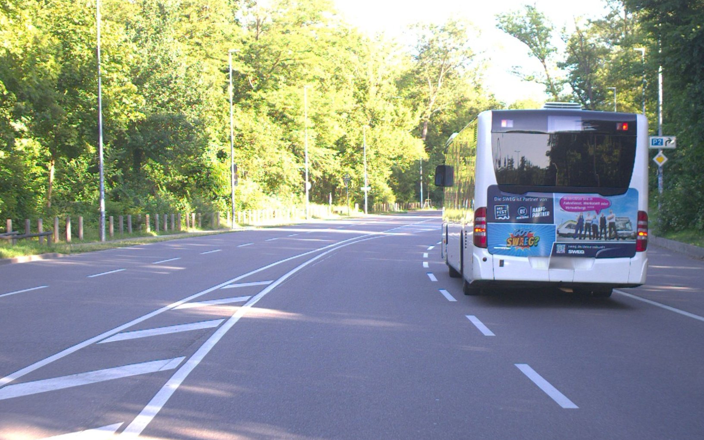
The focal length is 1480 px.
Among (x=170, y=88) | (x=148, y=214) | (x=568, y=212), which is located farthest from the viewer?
(x=170, y=88)

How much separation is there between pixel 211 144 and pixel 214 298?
179 ft

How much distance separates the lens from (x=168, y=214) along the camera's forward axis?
70.4 meters

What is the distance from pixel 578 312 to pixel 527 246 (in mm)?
1897

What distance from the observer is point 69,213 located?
190 feet

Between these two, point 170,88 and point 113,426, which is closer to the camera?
point 113,426

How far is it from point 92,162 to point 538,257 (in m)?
50.5

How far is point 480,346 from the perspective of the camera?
54.5ft

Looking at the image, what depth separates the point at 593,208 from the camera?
20631 millimetres

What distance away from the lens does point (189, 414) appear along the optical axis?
11.0 metres

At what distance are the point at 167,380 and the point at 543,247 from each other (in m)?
8.84

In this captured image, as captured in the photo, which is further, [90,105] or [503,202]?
[90,105]

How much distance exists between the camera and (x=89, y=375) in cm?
1336

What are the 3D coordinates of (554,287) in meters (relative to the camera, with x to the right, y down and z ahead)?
(2.82, 0.93, 20.64)

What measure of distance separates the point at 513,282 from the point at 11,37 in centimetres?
2271

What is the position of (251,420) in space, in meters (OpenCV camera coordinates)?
(-0.73, 1.44, 10.69)

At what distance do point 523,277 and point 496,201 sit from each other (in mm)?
1111

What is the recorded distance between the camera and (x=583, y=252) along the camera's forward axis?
67.7 ft

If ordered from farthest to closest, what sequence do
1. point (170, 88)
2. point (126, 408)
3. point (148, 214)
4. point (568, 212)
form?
point (170, 88)
point (148, 214)
point (568, 212)
point (126, 408)

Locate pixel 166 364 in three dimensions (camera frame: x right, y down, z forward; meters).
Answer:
(-1.80, 1.39, 14.30)

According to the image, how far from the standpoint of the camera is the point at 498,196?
813 inches

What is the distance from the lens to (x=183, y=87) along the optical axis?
70.6 meters

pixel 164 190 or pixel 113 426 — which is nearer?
pixel 113 426
